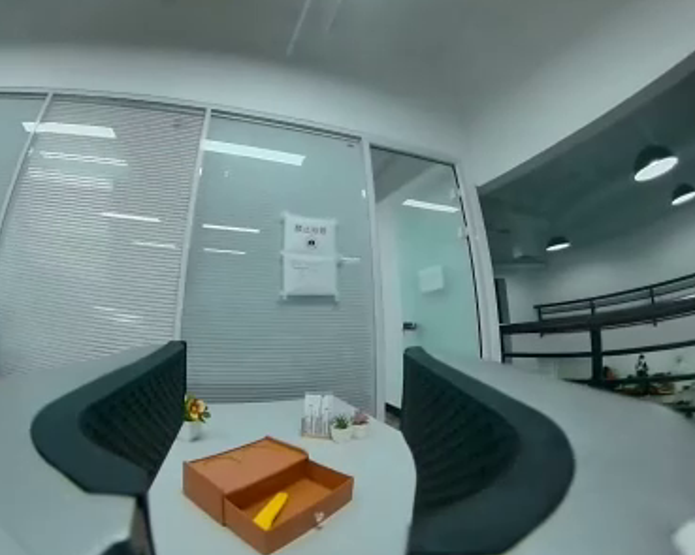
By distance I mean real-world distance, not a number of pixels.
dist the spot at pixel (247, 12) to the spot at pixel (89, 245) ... 2.09 m
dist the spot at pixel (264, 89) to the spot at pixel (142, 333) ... 1.66 m
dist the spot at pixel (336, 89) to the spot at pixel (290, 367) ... 1.89 m
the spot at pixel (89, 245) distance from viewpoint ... 1.08 m
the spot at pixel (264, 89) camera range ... 1.57 m
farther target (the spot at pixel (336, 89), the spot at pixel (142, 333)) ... the spot at pixel (336, 89)
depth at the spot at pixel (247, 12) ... 1.53 m
